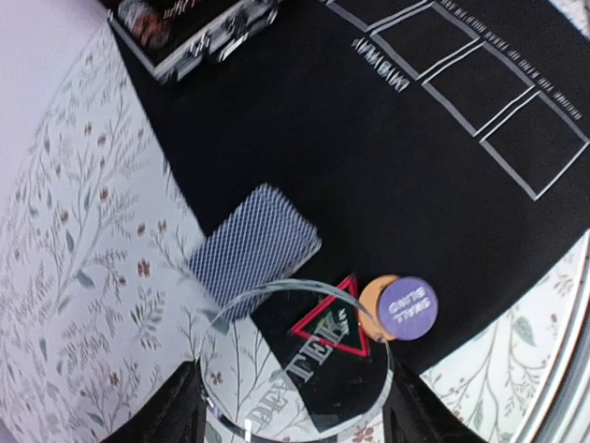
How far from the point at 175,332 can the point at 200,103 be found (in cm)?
22.7

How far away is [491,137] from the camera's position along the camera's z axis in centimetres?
23.6

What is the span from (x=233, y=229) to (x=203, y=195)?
60 mm

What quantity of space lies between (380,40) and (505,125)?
0.15m

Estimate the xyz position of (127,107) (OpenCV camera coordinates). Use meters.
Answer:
(-0.202, -0.137, 0.332)

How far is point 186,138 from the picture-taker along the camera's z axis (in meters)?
0.30

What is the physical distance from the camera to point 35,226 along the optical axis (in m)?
0.33

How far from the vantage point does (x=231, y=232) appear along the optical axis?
0.800 ft

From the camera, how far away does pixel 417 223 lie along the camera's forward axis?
241 millimetres

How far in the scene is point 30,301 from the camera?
1.029 ft

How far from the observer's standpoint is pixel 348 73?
10.97 inches

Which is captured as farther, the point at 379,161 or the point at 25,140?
the point at 25,140

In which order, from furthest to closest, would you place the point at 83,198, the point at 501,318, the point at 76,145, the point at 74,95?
the point at 74,95 > the point at 76,145 > the point at 83,198 > the point at 501,318

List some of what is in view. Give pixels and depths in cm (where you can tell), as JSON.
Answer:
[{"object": "deck", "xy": [256, 244], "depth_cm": 24.0}, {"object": "red triangle", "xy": [325, 319]}, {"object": "clear disc", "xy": [277, 357]}]

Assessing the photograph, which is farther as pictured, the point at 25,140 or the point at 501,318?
the point at 25,140

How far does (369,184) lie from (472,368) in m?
0.17

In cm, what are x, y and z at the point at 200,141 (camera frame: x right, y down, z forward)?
(-9.2, -7.7, 29.4)

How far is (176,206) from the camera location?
290 mm
